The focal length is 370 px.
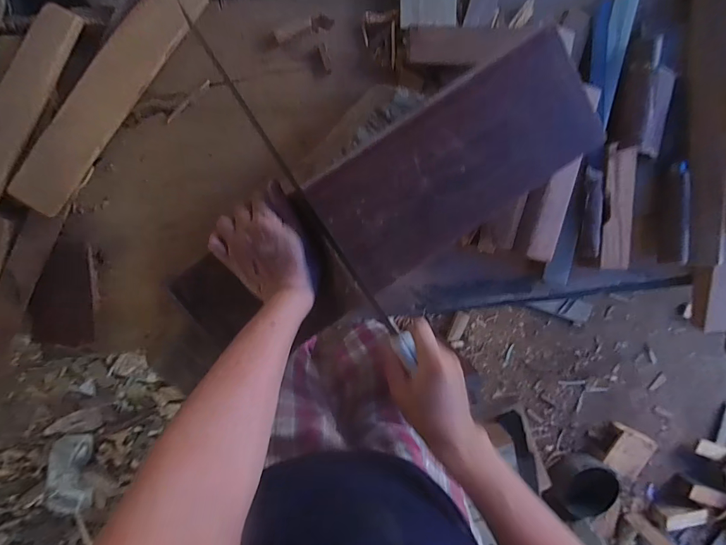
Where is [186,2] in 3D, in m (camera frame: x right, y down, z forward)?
(-0.206, -0.316, 0.439)

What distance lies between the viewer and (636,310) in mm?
1251

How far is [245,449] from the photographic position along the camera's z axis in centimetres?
24.8

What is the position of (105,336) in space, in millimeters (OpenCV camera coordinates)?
(-336, 83, 488)

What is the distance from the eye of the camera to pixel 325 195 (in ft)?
1.267

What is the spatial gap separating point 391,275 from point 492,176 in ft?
0.517

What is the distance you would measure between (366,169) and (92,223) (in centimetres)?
35.5

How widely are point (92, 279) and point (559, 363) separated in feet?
4.437

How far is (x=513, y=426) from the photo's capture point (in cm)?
77.8

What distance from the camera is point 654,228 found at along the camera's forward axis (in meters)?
0.511

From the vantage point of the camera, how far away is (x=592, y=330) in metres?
1.276

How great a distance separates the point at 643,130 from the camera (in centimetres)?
47.2

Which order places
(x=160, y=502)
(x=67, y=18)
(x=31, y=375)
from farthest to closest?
(x=31, y=375)
(x=67, y=18)
(x=160, y=502)

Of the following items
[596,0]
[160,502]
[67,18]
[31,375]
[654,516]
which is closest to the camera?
[160,502]

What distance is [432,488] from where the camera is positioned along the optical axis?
1.249 ft

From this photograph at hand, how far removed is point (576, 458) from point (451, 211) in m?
1.321

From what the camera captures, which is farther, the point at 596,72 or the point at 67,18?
the point at 596,72

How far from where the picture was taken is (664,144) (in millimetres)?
495

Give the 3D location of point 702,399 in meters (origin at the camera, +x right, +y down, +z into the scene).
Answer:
(1.258, 0.470, 1.336)

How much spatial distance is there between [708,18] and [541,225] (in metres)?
0.348

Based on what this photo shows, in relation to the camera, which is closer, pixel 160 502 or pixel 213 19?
pixel 160 502

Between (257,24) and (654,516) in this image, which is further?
(654,516)

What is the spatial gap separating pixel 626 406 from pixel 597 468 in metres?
0.244
